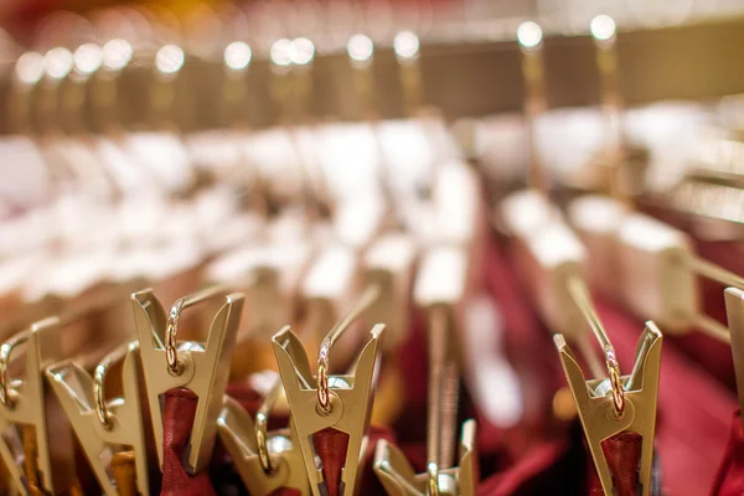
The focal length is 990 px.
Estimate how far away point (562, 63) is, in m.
0.454
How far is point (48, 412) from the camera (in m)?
0.335
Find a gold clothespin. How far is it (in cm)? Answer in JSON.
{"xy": [186, 366], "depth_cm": 31.6}
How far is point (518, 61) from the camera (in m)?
0.455
